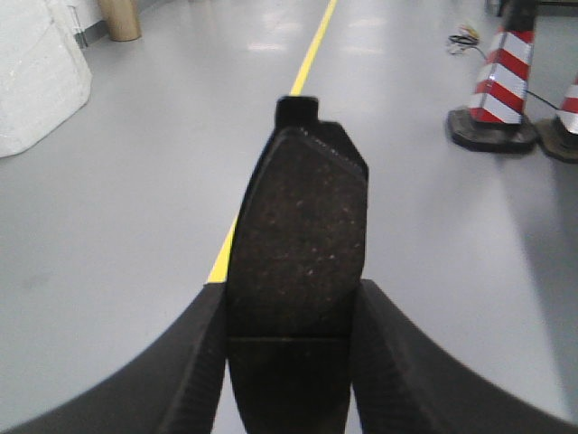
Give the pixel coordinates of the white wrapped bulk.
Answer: (x=41, y=77)
